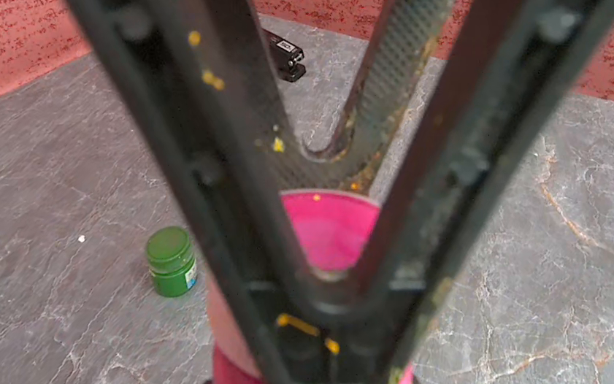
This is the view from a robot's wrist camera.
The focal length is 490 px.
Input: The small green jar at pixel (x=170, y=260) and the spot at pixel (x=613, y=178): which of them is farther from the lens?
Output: spot at pixel (x=613, y=178)
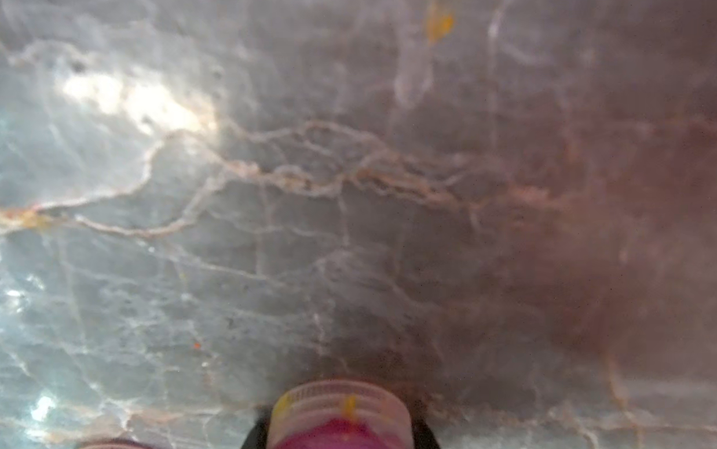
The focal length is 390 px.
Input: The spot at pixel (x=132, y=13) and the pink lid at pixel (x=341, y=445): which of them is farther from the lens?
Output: pink lid at pixel (x=341, y=445)
